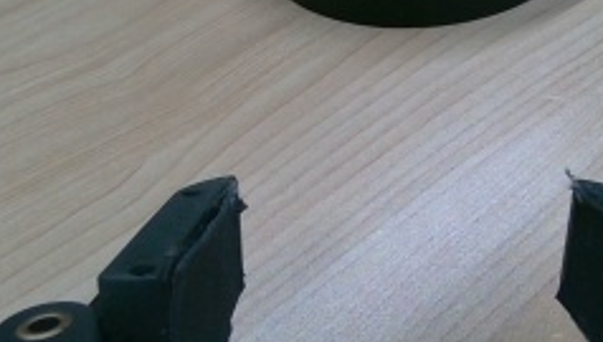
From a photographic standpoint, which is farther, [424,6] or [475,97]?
[424,6]

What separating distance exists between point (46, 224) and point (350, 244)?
9.9 centimetres

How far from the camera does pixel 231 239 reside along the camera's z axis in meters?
0.095

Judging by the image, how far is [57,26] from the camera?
0.843 ft

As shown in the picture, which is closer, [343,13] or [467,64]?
[467,64]

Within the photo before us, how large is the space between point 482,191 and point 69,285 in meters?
0.126

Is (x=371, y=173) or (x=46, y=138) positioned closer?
(x=371, y=173)

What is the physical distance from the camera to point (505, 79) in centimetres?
19.0

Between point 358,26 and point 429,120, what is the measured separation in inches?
2.35

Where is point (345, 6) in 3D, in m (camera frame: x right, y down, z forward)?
(0.018, -0.065, 0.219)

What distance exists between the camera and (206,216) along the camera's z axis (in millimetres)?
88

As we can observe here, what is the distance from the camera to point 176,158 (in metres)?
0.193

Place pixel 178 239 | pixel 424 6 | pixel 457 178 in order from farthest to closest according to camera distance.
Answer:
1. pixel 424 6
2. pixel 457 178
3. pixel 178 239

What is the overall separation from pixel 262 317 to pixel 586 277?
0.088 meters

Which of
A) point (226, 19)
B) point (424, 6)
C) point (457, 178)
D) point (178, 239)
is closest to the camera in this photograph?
point (178, 239)

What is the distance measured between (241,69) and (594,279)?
0.160 m

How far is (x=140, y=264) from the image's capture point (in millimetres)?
73

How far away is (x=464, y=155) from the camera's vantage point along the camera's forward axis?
172mm

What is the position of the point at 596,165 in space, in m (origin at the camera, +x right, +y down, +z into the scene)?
(0.090, -0.002, 0.161)

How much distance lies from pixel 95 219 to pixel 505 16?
0.167 m

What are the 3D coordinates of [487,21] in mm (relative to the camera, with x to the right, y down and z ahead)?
(73, -59, 211)

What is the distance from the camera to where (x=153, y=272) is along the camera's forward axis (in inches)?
2.82

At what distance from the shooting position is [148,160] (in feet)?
0.639
